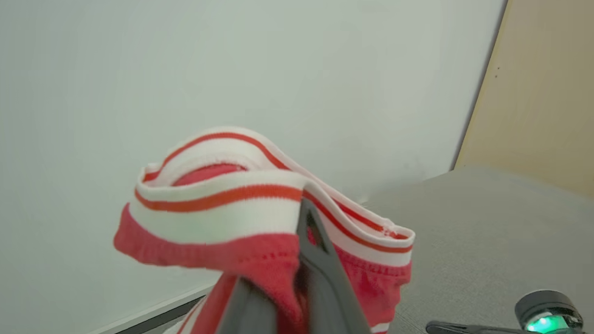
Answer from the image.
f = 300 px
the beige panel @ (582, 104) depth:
1115 mm
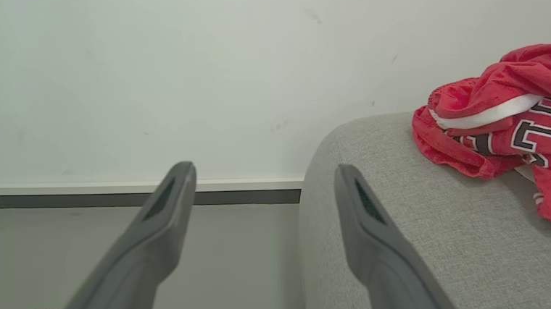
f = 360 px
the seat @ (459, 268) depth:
256 mm
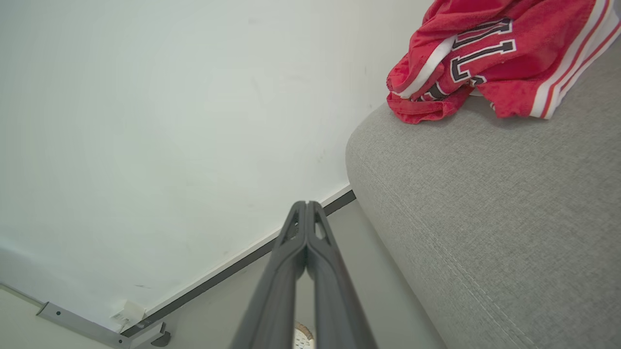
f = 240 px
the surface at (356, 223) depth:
768 mm
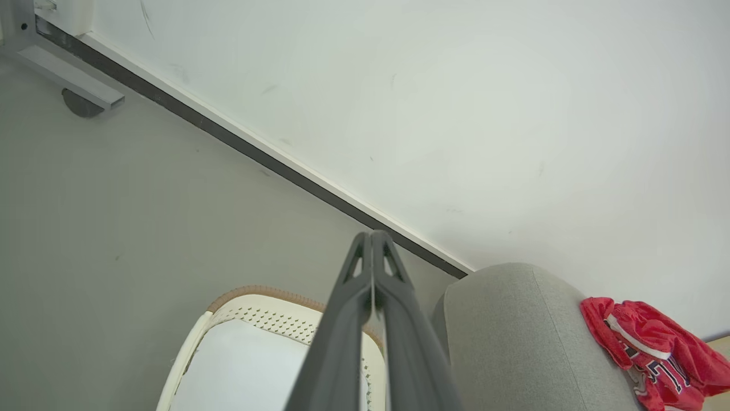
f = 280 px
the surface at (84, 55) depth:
575 mm
